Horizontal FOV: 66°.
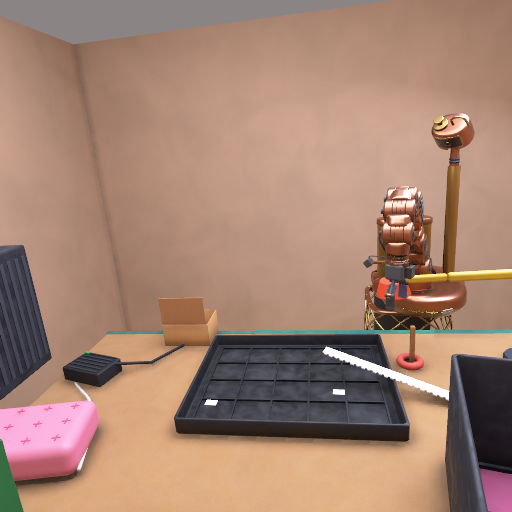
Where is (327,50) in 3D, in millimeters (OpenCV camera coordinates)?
(482, -1385, 2657)

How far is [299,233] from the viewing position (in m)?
3.04

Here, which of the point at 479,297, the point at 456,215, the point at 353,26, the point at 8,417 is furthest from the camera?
the point at 479,297

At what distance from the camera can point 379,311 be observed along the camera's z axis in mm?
1832

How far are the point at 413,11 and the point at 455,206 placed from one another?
1552 mm

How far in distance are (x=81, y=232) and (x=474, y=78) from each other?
114.51 inches

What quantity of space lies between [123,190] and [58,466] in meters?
2.46

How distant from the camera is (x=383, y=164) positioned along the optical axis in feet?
9.21

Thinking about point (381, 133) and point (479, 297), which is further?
point (479, 297)

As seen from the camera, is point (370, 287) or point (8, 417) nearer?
point (8, 417)

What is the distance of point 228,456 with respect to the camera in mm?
1062

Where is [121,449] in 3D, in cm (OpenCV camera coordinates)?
(-38.2, 55.0, 112.0)

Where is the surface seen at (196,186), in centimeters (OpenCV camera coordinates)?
(-46.2, -53.9, 305.8)

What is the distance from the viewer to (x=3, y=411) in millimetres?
1170

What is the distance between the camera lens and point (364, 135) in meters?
2.77

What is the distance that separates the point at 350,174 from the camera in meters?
2.86

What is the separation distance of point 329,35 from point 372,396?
2367 mm

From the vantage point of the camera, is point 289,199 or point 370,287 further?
point 289,199

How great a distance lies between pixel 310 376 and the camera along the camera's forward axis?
137.5 cm

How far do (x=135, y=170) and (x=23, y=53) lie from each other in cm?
101.0

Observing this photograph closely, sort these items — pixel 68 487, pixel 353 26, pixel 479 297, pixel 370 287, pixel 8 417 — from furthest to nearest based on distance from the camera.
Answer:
pixel 479 297 > pixel 353 26 > pixel 370 287 > pixel 8 417 > pixel 68 487

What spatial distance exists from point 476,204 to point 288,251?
1380 millimetres

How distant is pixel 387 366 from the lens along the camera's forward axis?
1.32 meters
